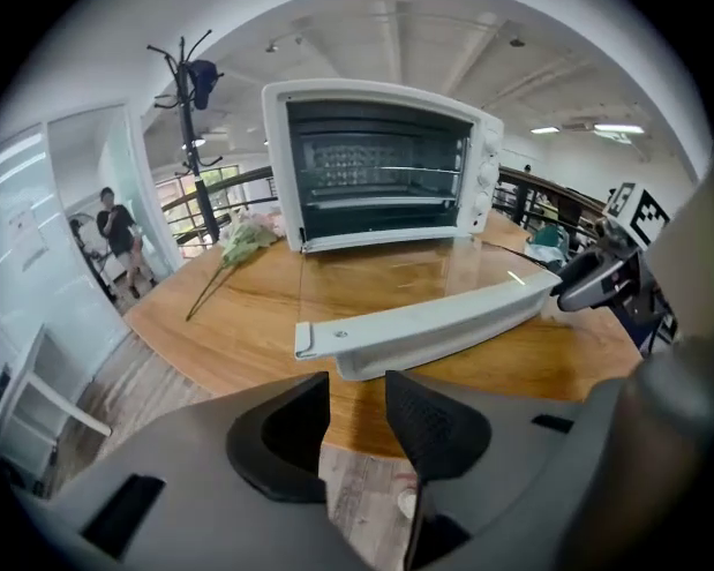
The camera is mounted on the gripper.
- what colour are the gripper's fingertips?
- The fingertips are black.
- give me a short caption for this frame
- Open toaster oven on a wooden table
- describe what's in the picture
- A fisheye view over a gripper's jaws shows an open countertop oven on a wooden table with flowers beside it, a coat rack behind, and a person standing off to the left.
- Between point column 385, row 147 and the bar located at column 430, row 328, what's closest to the camera?
- The bar located at column 430, row 328.
- Point column 395, row 336 or point column 421, row 174, which one's closer?
- Point column 395, row 336.
- Tell me how much more distant point column 475, row 332 is than point column 395, row 446. A rough figure will do.
- 2 in.
